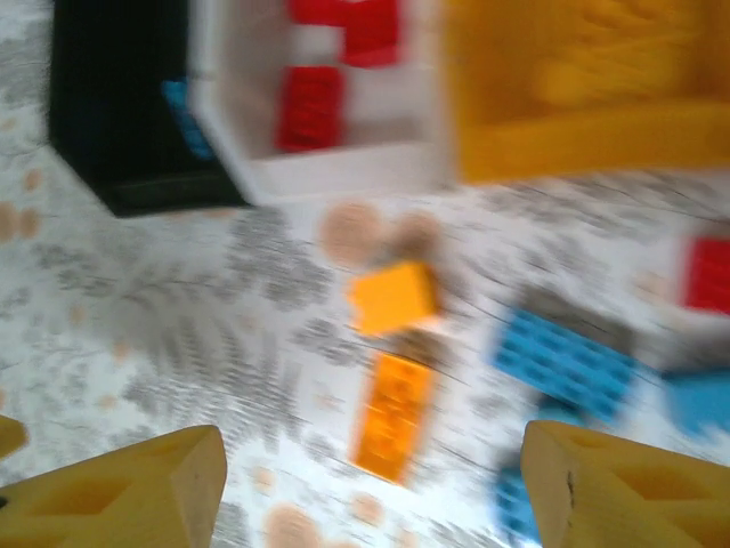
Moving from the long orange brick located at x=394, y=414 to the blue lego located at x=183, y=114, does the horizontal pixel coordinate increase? no
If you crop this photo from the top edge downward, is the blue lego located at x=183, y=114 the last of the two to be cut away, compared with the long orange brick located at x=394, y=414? no
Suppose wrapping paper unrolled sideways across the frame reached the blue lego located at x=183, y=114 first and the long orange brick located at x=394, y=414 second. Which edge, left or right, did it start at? left
